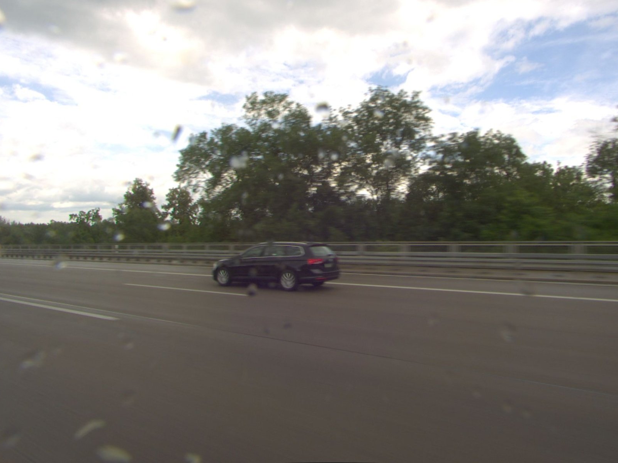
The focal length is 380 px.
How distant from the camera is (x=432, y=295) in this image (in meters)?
10.1

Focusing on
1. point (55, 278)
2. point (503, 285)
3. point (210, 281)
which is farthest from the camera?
point (55, 278)

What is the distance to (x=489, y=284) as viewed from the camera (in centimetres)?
1245

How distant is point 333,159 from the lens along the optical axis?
26230 mm

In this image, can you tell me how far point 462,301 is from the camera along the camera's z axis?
8.97 metres

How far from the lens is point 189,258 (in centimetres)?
2828

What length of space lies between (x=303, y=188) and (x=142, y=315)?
18.3m

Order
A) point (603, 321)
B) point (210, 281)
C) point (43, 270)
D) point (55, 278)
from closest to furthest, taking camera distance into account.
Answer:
point (603, 321), point (210, 281), point (55, 278), point (43, 270)

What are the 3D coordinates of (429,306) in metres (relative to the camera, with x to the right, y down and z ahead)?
(2.77, 1.65, 8.52)

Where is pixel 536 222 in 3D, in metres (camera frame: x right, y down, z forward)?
(13.38, -0.50, 21.53)

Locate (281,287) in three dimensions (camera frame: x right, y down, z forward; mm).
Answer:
(-871, 1736, 12304)

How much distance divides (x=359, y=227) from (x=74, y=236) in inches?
2246

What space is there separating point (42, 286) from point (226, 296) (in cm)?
710

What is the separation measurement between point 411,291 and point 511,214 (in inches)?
761

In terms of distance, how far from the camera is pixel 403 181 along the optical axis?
42.1 metres

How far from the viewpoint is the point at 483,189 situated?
30.3 meters

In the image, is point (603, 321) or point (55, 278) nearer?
point (603, 321)

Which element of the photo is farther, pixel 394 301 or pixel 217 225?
pixel 217 225

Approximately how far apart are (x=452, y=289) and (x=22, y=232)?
90600 millimetres

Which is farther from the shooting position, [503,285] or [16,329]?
[503,285]

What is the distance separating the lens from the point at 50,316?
753cm

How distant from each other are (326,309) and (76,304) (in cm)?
601

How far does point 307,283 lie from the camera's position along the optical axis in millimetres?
11233
